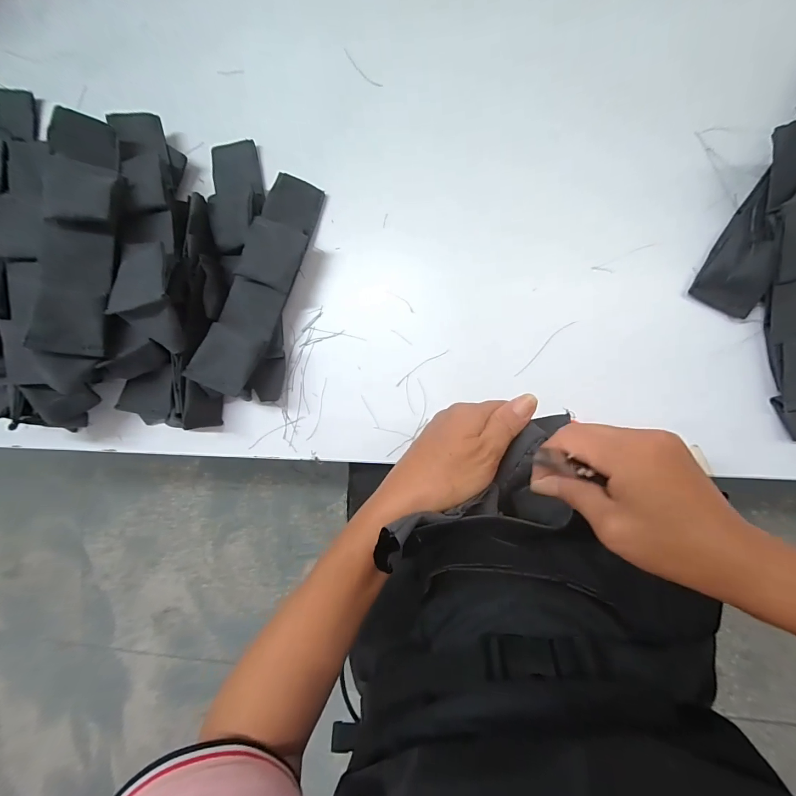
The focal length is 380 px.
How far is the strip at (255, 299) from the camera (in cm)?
32.0
